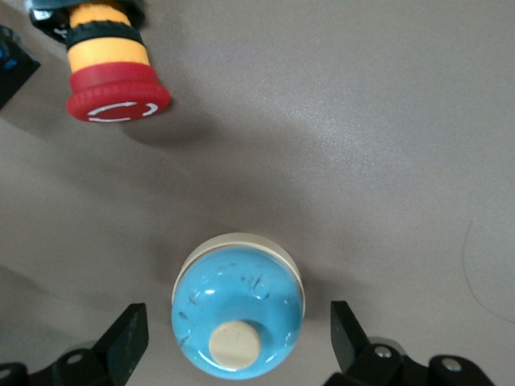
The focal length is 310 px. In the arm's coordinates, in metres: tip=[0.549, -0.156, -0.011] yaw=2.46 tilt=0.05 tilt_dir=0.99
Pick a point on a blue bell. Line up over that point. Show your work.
Blue bell: at (238, 310)
Going straight down, the gripper lands at: (238, 307)
Error right in the image ≈ 0.002 m
Error up in the image ≈ 0.021 m
Image right, in the arm's axes = (cos(yaw), sin(yaw)) = (cos(2.46), sin(2.46)) = (-0.777, 0.630)
Image up, in the arm's axes = (-sin(yaw), cos(yaw)) = (-0.630, -0.777)
Move = error right · image right + error up · image up = 0.002 · (-0.777, 0.630) + 0.021 · (-0.630, -0.777) = (-0.015, -0.015) m
Target = tip + move = (0.549, -0.156) + (-0.015, -0.015) = (0.534, -0.171) m
Distance to move = √((-0.015)² + (-0.015)²) = 0.021 m
Lined up before the move (within 0.02 m)? 0.021 ≥ 0.02, so no
